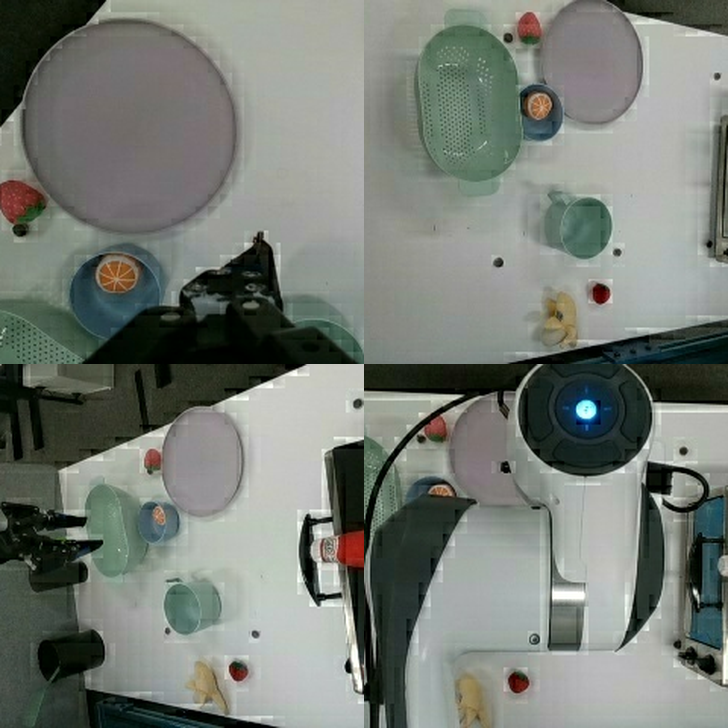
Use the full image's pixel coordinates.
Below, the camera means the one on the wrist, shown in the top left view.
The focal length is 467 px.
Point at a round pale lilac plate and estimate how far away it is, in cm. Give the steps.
Location: (129, 126)
Edges: (23, 126), (235, 126)
Size in pixels = 235 - 23 = 212 px
True size ≈ 21.5 cm
Depth = focal length * true size / size in pixels = 467 * 21.5 / 212 = 47.4 cm
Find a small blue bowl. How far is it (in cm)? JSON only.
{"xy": [102, 311], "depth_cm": 48.4}
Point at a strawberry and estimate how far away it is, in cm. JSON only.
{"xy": [18, 200], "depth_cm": 47.7}
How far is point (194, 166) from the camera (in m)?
0.494
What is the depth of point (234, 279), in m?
0.130
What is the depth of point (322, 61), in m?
0.510
